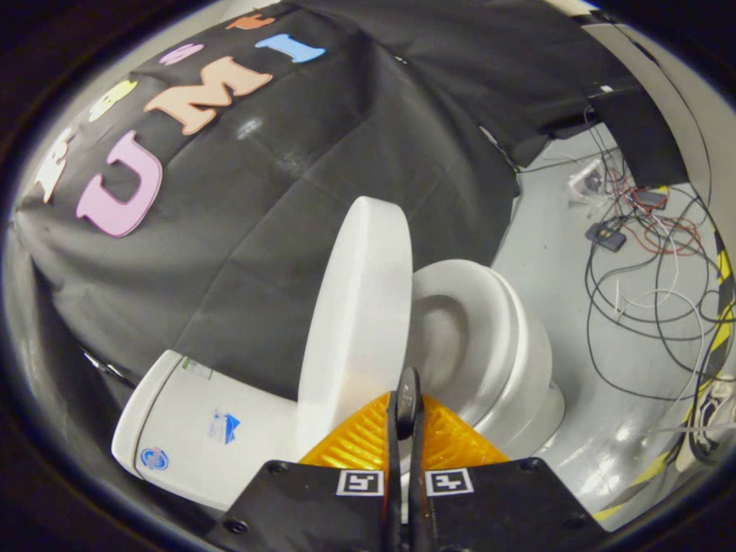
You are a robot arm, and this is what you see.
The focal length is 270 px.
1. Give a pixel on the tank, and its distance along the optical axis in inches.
(202, 422), 11.5 inches
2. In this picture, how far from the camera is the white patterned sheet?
I can't tell, because I don't see any white patterned sheet.
